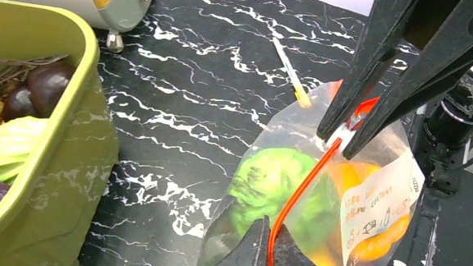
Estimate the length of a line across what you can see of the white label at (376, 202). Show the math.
Actual span ≈ 6.7 cm
Endpoints: (341, 234), (418, 166)
Span in the image = √((418 - 341)² + (234 - 166)²) = 103 px
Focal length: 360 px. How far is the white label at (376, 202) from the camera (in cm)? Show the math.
Depth = focal length × actual span / span in the image = 360 × 6.7 / 103 = 23.4 cm
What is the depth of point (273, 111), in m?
0.527
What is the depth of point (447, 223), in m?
0.453
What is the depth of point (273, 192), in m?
0.214
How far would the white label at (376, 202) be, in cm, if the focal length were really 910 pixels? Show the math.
Depth = focal length × actual span / span in the image = 910 × 6.7 / 103 = 59.2 cm
